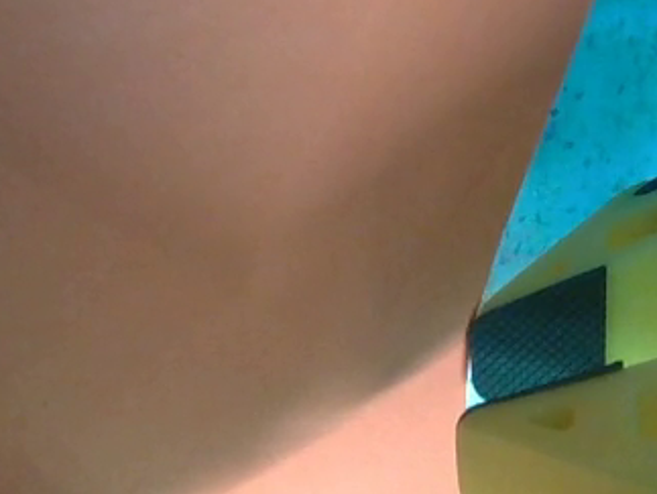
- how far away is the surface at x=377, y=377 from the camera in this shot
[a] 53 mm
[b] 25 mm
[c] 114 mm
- c
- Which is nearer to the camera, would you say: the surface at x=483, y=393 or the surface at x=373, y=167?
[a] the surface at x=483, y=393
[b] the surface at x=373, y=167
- b
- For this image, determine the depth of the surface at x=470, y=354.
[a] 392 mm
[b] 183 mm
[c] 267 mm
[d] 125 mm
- d
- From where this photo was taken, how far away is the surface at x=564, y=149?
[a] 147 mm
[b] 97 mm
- a
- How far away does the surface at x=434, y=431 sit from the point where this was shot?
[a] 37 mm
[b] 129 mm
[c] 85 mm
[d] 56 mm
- b
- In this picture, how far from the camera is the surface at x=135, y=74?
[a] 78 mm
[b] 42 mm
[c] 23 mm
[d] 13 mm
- a
